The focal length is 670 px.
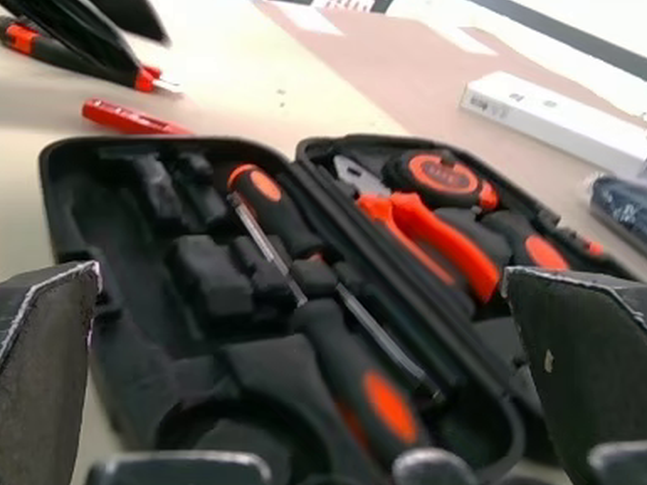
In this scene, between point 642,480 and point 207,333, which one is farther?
point 207,333

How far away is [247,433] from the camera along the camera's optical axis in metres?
0.219

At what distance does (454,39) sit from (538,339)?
938mm

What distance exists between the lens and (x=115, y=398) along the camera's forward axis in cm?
21.4

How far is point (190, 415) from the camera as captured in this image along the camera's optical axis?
0.722 feet

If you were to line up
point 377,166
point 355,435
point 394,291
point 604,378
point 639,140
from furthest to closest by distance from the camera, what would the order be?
point 639,140 → point 377,166 → point 394,291 → point 355,435 → point 604,378

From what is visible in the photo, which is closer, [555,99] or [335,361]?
[335,361]

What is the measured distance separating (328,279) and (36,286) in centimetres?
22.3

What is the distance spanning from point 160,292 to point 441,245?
0.478 feet

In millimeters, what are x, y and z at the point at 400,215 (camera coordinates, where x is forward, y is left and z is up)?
(362, -41, 14)

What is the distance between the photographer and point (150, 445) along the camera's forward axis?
0.202m

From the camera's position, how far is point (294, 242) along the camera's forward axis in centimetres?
31.8

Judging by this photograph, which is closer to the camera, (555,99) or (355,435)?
(355,435)

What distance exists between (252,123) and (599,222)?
26.8cm

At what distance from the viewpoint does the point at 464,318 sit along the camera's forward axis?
0.937 ft

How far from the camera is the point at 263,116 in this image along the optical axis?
1.737ft

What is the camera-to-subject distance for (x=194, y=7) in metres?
0.803

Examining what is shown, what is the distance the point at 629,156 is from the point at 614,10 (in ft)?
1.415

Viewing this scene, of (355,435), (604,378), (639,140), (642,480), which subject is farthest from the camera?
(639,140)

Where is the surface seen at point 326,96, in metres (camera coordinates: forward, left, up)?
(0.610, -0.002, 0.132)

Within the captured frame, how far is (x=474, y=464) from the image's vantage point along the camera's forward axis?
23.9cm

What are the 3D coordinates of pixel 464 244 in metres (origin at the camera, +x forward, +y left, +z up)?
(0.343, -0.071, -0.001)

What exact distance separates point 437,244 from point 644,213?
0.201m
